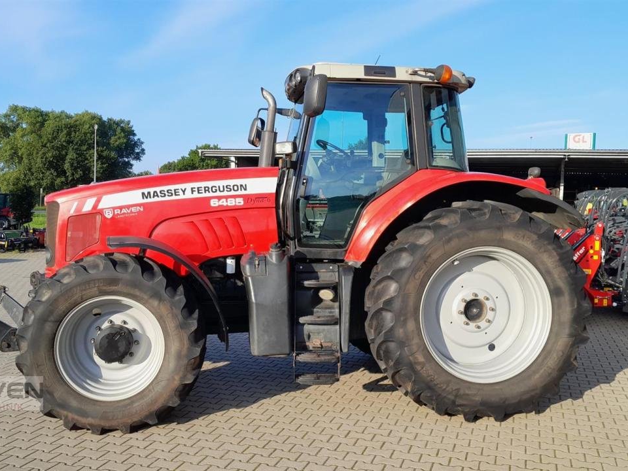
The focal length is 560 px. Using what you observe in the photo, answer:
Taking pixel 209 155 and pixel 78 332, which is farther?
pixel 209 155

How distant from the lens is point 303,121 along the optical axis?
4.23 metres

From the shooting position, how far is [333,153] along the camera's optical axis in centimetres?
423

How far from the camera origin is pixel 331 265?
13.7 feet

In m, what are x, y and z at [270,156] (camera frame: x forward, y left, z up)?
(4.66, 0.36, 0.67)

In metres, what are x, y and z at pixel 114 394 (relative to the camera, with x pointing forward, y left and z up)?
(3.73, 1.34, -1.06)

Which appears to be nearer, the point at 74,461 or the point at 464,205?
the point at 74,461

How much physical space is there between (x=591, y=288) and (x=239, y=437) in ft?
19.5

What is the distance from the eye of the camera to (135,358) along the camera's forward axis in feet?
12.6

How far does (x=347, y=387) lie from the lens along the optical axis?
184 inches

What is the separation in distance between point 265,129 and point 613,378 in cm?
380

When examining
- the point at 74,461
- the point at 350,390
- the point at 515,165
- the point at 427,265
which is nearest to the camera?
the point at 74,461

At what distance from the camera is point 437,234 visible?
3.84 metres

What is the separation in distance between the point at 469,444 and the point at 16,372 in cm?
399

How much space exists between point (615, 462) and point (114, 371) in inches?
127

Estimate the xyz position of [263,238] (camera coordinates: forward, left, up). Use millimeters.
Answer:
(4280, 390, -22)

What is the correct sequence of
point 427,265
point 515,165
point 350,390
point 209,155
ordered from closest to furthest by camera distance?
point 427,265
point 350,390
point 209,155
point 515,165

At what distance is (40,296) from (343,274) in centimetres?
200

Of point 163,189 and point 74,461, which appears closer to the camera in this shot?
point 74,461

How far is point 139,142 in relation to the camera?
205 ft

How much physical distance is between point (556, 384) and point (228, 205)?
2700mm

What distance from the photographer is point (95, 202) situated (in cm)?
414

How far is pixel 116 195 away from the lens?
13.6ft
